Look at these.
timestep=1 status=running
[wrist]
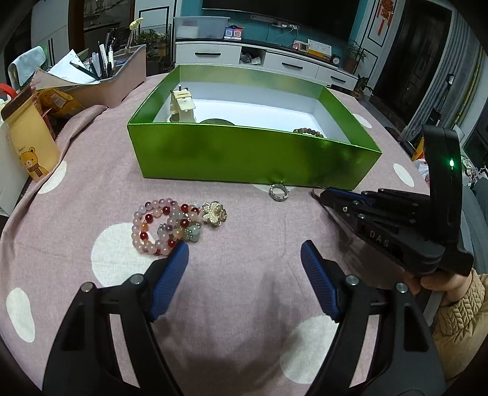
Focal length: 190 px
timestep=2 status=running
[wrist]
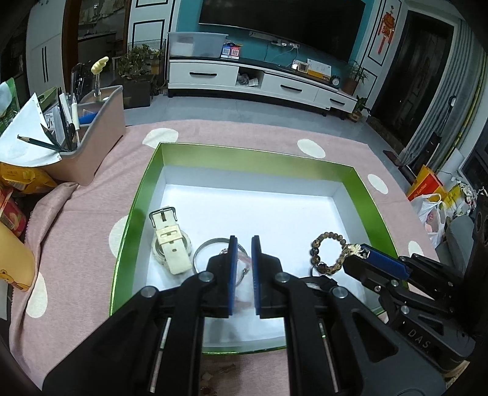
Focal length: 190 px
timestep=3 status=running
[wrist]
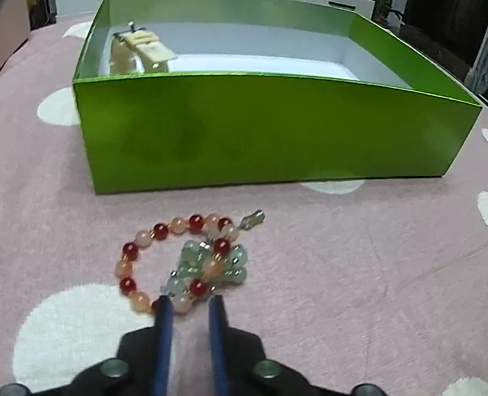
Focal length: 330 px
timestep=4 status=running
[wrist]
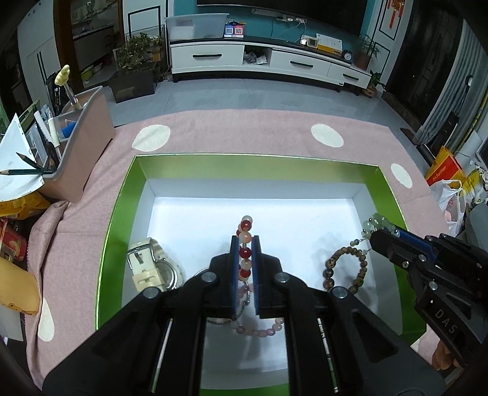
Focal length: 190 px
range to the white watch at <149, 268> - 11.5 cm
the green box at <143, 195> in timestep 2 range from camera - 16.2 cm
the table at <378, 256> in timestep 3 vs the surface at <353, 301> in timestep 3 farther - the table at <378, 256> in timestep 3
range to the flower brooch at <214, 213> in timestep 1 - 16.7 cm
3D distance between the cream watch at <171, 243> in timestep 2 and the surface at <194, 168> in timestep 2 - 11.7 cm
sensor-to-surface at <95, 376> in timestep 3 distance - 6.6 cm
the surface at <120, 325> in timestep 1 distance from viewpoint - 9.9 cm
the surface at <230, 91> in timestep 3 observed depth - 15.0 cm
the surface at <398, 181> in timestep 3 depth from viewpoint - 23.6 cm
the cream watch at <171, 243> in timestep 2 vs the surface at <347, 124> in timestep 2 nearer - the cream watch at <171, 243> in timestep 2
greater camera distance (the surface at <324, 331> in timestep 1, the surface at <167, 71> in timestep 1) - the surface at <167, 71> in timestep 1
